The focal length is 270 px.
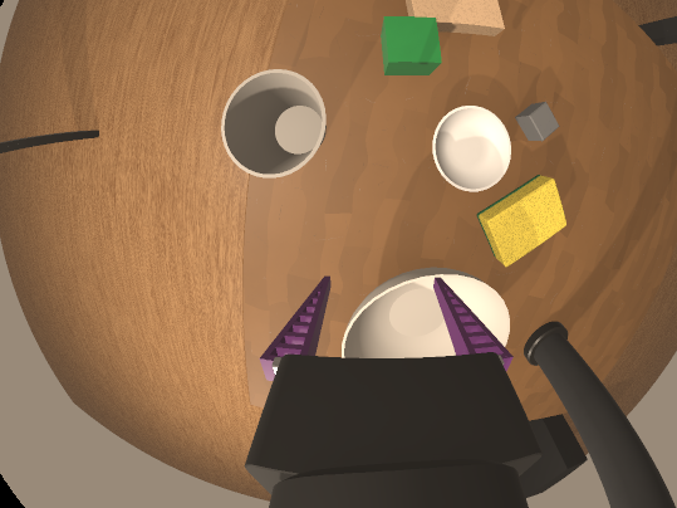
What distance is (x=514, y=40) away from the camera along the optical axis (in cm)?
19.8

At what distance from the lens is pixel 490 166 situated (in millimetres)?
257

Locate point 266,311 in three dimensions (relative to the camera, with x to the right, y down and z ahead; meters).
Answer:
(-0.103, 0.082, 0.368)

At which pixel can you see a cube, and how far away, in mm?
(410,45), 185 mm

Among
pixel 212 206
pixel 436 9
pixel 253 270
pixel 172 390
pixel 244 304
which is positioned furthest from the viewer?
pixel 172 390

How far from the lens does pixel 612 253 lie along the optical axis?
0.934 ft

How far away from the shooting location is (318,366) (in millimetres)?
90

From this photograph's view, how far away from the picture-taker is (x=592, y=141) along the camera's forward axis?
0.228 metres

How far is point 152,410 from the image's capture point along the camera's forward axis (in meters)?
1.830

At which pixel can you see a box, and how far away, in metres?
[455,4], 0.173 metres

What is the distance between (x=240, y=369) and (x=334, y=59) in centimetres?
152.2

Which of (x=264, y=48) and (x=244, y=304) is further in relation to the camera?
(x=264, y=48)

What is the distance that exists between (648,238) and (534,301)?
0.323m

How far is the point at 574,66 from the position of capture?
19.1 cm

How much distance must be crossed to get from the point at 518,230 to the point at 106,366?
2983mm

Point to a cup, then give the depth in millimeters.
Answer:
(274, 123), 264 millimeters

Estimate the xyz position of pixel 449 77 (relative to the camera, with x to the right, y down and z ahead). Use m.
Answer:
(0.119, -0.195, 0.232)

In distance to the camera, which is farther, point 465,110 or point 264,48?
point 264,48

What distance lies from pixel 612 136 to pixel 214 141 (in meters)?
1.158

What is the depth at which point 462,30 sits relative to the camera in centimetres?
20.0

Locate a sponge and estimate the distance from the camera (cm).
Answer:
(523, 219), 25.2 cm

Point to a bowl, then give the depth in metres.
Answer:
(471, 149), 0.257 metres
